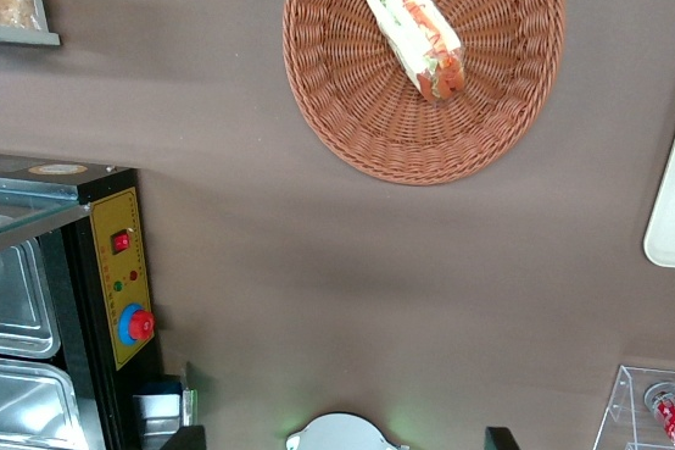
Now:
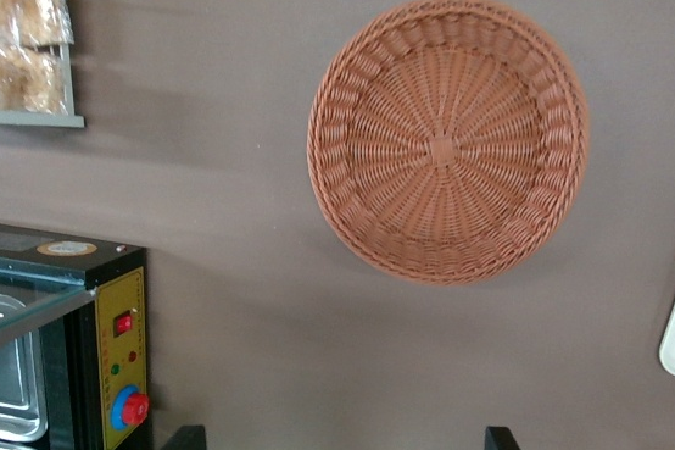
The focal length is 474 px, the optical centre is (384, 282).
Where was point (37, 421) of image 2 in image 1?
[50, 339]
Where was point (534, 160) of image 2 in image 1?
[512, 50]
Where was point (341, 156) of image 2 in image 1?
[319, 59]
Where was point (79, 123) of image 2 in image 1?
[55, 41]
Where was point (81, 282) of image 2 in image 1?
[74, 197]
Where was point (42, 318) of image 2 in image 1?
[37, 229]
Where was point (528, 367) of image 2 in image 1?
[515, 266]
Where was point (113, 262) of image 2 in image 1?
[105, 180]
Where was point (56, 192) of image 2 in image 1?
[41, 116]
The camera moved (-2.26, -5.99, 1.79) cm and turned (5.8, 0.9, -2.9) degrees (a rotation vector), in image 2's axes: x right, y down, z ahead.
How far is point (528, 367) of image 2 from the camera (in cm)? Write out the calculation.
In image 1: (515, 266)
Lens distortion: small
With the camera's turn undone = (515, 266) rotated by (-5.8, -0.9, 2.9) degrees = (507, 320)
Disparity in y = 320 - 367 = -47 px
Pixels from centre = 320 - 282 = 38 px
Depth = (focal length × move down - pixels from centre × move ahead) / disparity = (474 × (-5.99) - 38 × 1.79) / (-47) = (-2839.26 - 68.02) / (-47) = -2907.28 / (-47) = 61.9 cm
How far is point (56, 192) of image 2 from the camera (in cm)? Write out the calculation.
In image 1: (41, 116)
Lens distortion: small
With the camera's turn undone = (41, 116) rotated by (-5.8, -0.9, 2.9) degrees = (48, 150)
Disparity in y = 150 - 192 = -42 px
Pixels from centre = 150 - 282 = -132 px
Depth = (focal length × move down - pixels from centre × move ahead) / disparity = (474 × (-5.99) - (-132) × 1.79) / (-42) = (-2839.26 - (-236.28)) / (-42) = -2602.98 / (-42) = 62.0 cm
